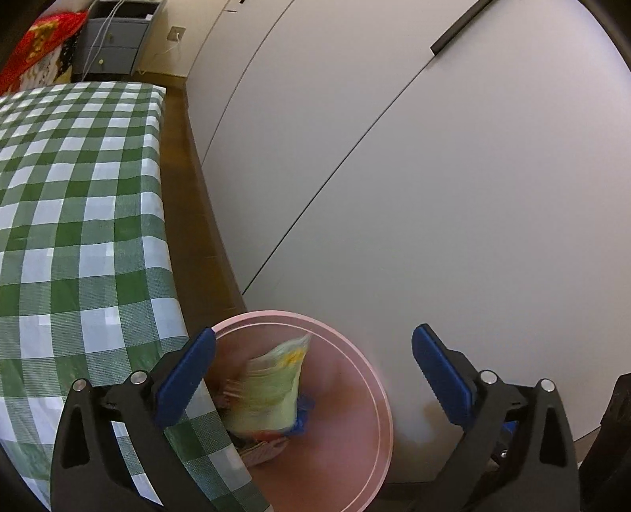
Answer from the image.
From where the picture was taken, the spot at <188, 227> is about 23.3 inches away.
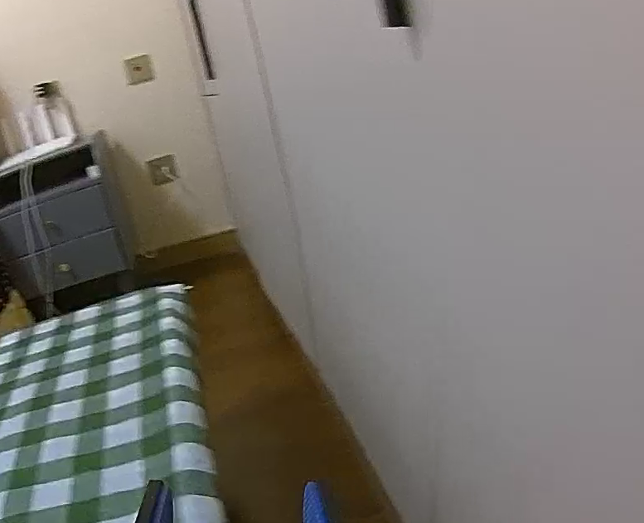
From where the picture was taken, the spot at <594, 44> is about 6.8 inches away.
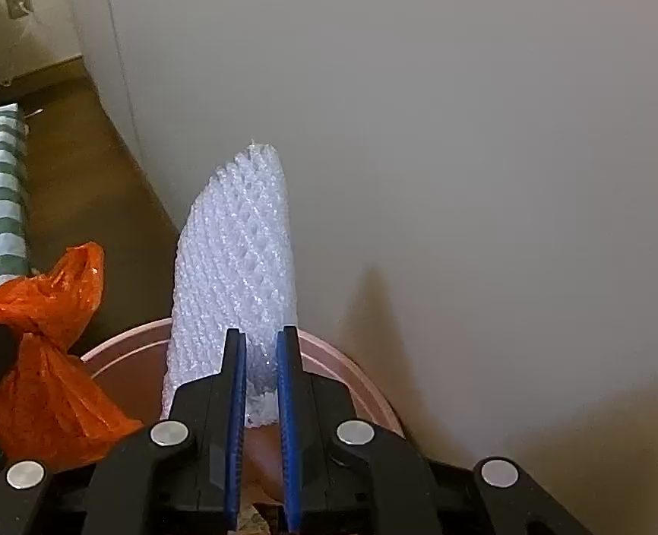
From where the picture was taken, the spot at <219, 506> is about 2.6 inches away.
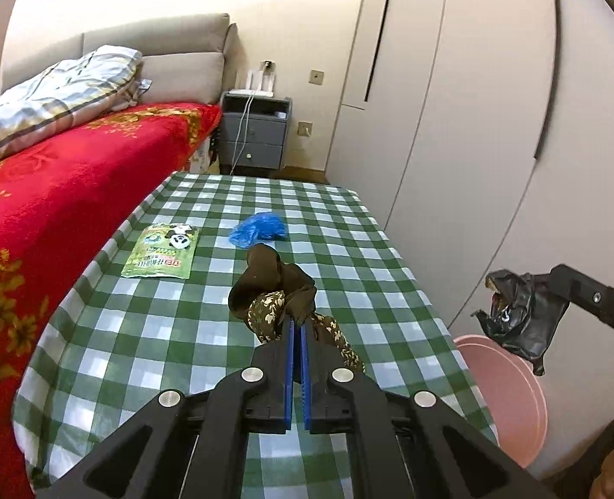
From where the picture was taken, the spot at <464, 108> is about 20.0 inches away.
